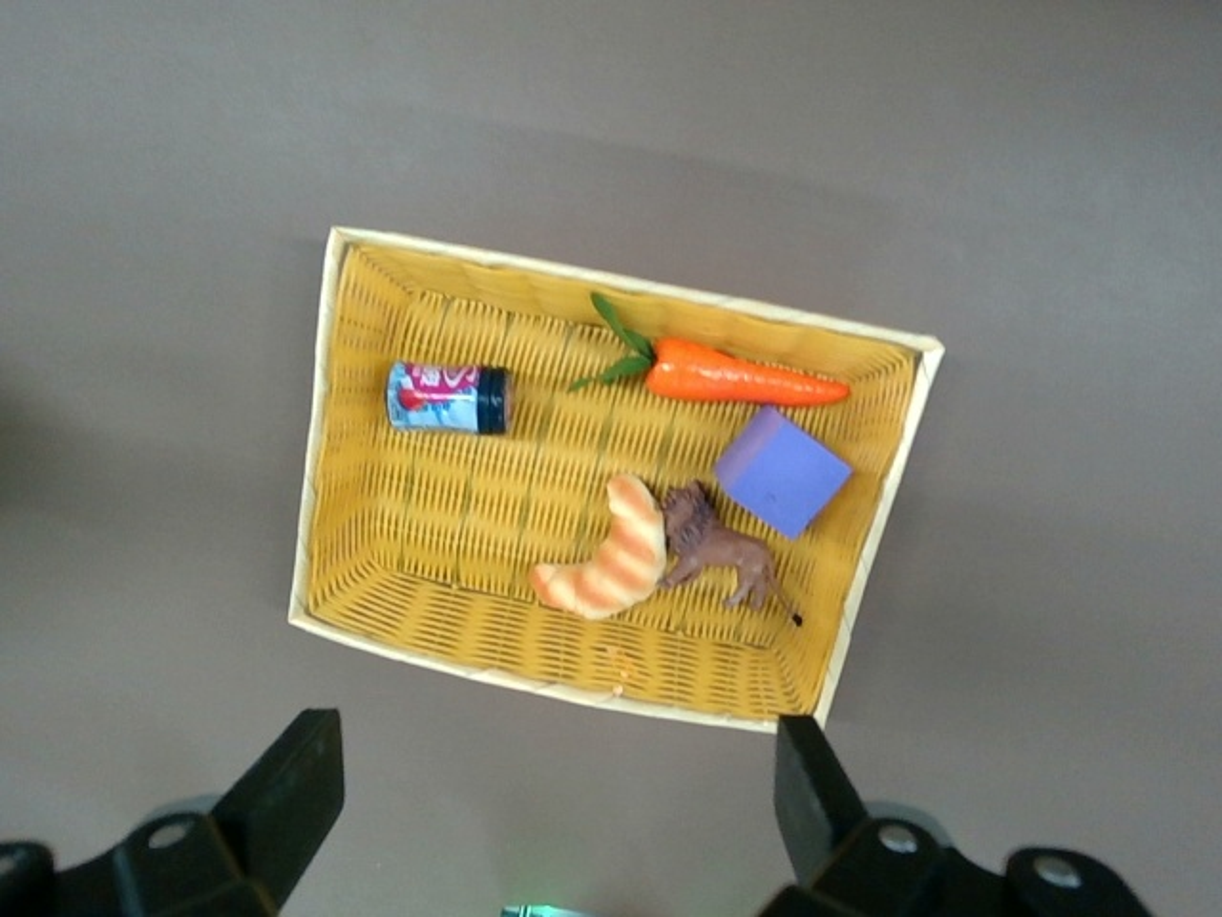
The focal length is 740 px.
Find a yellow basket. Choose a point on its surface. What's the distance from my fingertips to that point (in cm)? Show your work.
Where the fingertips would meet: pixel (567, 730), depth ≈ 16.4 cm
Yellow basket: pixel (426, 526), depth ≈ 56.3 cm
Forward = object depth - fingertip depth = 56.3 - 16.4 = 39.9 cm
Right of the fingertips ≈ -13.3 cm
Down from the fingertips ≈ -1.0 cm
Straight-line distance = √(forward² + right² + down²) = √(39.9² + (-13.3)² + (-1.0)²) = 42.1 cm
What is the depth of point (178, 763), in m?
0.622
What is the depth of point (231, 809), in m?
0.113
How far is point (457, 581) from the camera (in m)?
0.573
